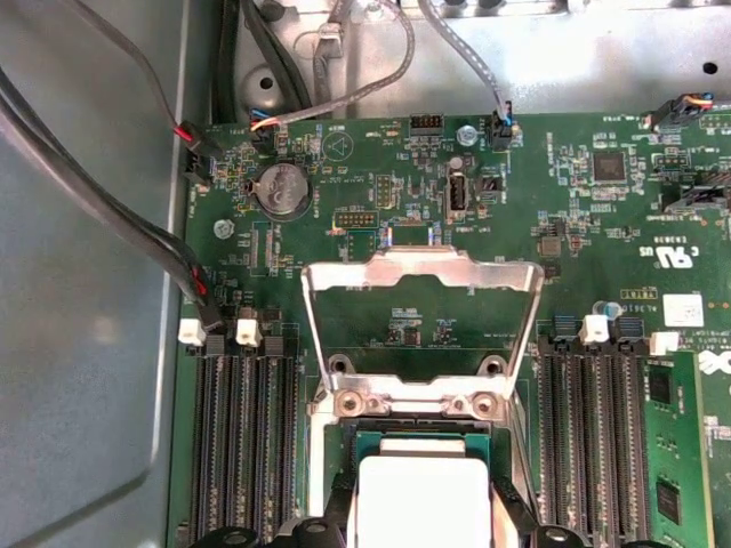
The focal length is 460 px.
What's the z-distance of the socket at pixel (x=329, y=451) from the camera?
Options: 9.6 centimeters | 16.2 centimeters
16.2 centimeters
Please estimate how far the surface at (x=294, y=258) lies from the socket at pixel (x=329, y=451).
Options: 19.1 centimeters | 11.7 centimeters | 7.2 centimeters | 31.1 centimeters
7.2 centimeters
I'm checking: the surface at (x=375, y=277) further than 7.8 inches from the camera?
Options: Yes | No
No
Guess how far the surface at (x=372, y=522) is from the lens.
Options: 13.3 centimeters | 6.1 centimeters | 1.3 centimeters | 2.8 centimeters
13.3 centimeters
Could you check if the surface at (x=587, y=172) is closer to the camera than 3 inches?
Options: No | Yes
No
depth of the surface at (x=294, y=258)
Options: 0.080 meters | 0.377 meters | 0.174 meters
0.174 meters
